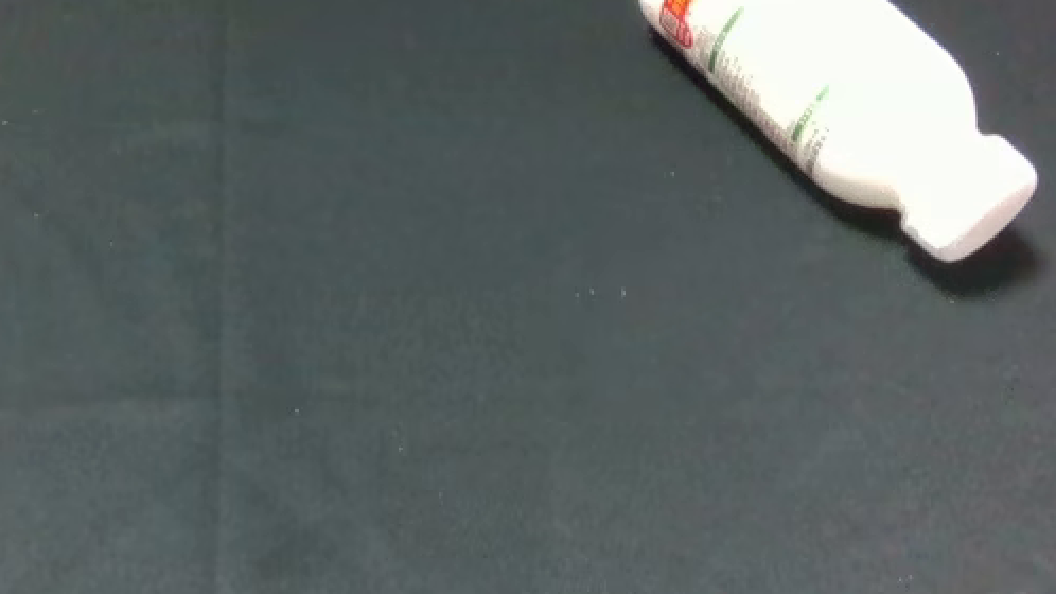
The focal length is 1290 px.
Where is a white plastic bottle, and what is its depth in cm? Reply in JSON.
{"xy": [828, 68], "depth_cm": 43.1}
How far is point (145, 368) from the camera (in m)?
0.412
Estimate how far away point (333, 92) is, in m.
0.475
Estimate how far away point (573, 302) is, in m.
0.431
